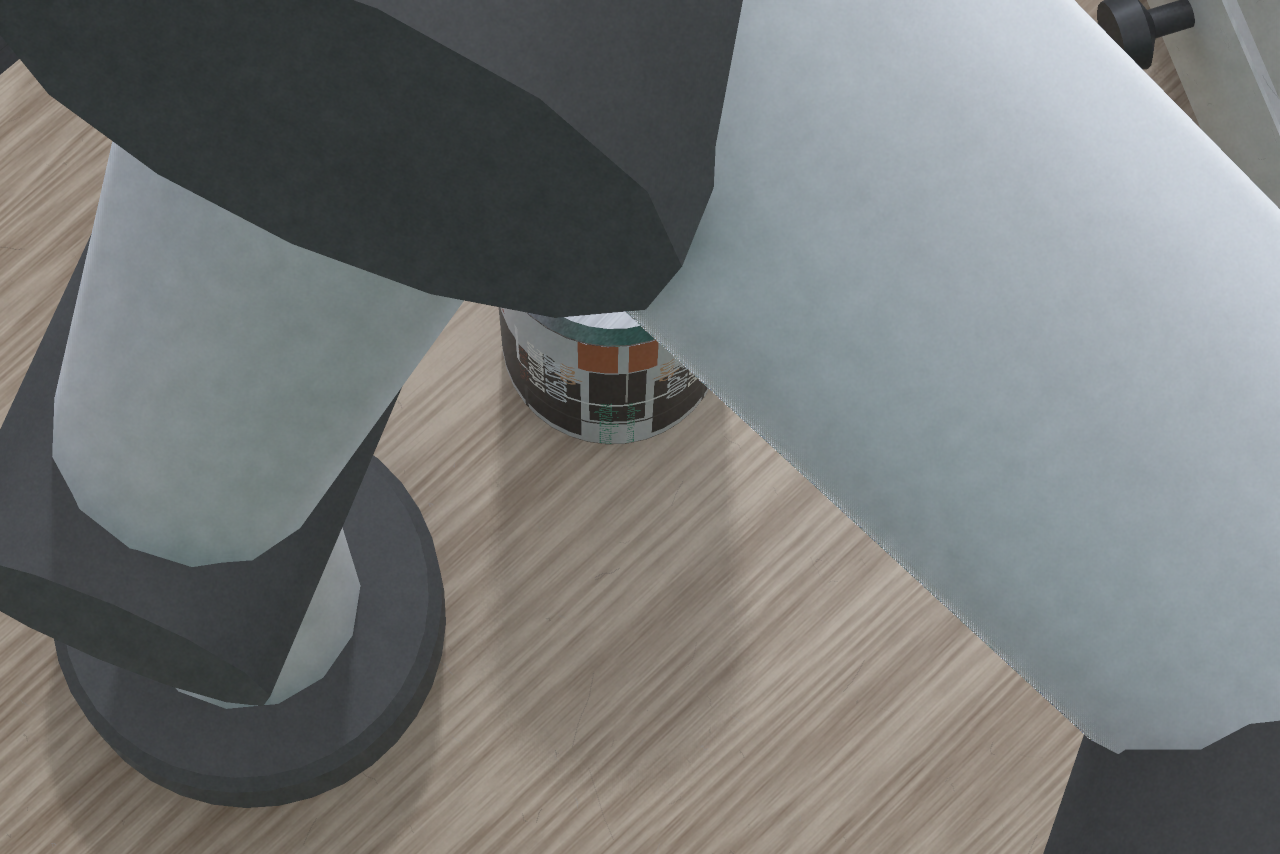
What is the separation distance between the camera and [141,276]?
549 mm

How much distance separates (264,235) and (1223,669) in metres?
0.168

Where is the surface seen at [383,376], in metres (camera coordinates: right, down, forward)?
(-0.049, -0.010, 0.579)

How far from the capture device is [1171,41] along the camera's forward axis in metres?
1.036

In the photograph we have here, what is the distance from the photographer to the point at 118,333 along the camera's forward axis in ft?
1.959

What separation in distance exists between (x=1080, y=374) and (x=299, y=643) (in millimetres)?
538

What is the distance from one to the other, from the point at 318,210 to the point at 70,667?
568 millimetres

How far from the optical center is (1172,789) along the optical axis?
1.354 feet

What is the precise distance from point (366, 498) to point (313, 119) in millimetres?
595

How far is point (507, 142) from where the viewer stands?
357 millimetres

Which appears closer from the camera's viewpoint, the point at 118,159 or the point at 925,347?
the point at 925,347

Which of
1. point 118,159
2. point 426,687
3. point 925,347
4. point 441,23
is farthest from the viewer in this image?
point 426,687

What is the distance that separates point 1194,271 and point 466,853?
2.001 feet

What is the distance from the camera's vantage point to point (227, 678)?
79.0cm

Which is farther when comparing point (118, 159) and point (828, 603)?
point (828, 603)

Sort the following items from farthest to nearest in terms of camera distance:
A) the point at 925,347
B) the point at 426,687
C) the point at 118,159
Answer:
the point at 426,687 > the point at 118,159 > the point at 925,347

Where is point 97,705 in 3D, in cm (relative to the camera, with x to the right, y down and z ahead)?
(-17.0, 8.7, 94.4)

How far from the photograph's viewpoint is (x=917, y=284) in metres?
0.381

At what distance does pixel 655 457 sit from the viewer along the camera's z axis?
100.6 centimetres

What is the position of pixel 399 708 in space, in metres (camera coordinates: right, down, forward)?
(-0.076, 0.089, 0.947)

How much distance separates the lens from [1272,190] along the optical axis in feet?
3.223

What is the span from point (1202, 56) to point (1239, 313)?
2.083ft
